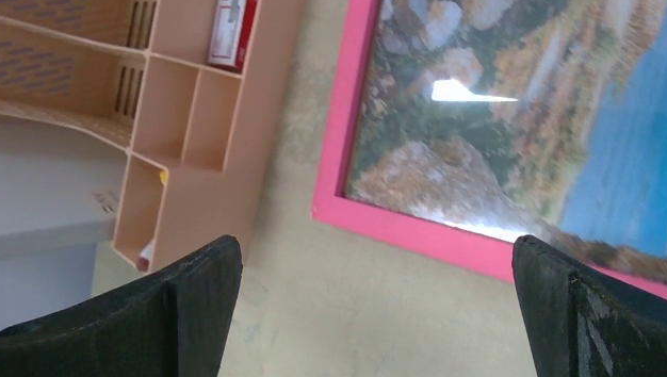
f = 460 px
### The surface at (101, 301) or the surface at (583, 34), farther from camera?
the surface at (583, 34)

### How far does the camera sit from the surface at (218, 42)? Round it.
Roughly 40 cm.

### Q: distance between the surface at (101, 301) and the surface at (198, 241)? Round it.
Roughly 29 cm.

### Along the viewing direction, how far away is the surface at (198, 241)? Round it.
Maybe 38 cm.

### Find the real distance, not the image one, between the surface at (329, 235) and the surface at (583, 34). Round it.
About 22 cm, straight-line.

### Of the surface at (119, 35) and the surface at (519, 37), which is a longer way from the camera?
I'd go with the surface at (119, 35).

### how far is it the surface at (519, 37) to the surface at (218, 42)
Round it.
I'd say 25 cm.

